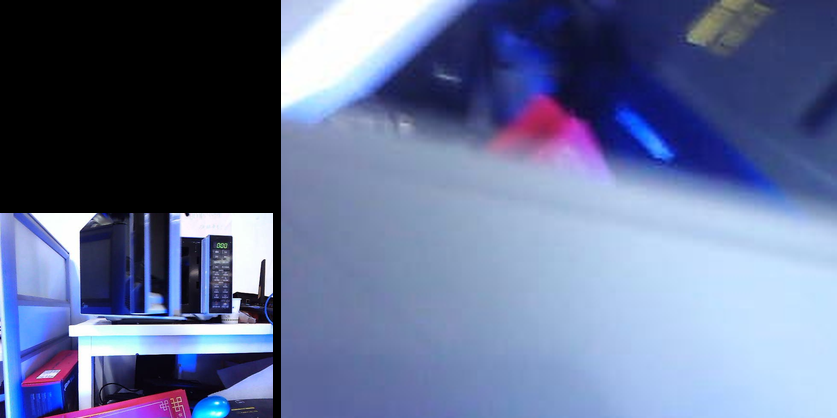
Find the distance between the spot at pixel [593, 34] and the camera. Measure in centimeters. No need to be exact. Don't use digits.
sixty-nine centimetres

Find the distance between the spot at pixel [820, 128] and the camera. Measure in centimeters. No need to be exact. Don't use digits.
sixty-four centimetres

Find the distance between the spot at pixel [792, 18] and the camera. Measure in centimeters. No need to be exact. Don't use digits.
sixty-six centimetres

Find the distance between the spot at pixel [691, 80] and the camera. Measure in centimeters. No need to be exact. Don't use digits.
sixty-four centimetres

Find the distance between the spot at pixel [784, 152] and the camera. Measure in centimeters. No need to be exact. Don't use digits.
sixty-three centimetres

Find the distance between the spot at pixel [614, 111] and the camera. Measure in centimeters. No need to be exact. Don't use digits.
seventy-four centimetres

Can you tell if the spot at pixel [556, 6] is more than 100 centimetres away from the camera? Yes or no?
no

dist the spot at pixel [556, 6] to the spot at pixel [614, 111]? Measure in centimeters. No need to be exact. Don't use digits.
ten centimetres

